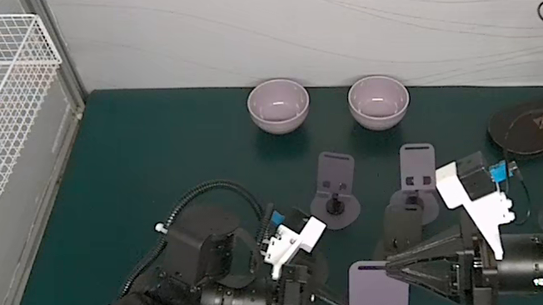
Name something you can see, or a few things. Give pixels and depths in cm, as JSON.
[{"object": "brown metal jewelry tree", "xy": [521, 129], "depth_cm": 116.9}]
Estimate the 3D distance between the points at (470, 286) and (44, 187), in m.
0.91
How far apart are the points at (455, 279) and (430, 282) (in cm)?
2.4
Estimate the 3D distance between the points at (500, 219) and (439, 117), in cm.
63.3
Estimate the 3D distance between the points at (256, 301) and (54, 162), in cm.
74.1
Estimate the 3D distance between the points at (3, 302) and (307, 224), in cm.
62.0
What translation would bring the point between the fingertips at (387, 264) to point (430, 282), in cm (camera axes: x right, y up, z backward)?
4.1, -1.5, 0.9
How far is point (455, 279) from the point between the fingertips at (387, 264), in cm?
6.6
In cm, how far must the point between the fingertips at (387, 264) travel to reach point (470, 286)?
8.2
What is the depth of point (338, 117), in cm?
115.6
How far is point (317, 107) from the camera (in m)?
1.16
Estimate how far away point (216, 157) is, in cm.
126.6
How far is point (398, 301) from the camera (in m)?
0.61
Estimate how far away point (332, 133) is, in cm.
123.5
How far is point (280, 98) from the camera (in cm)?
116.7
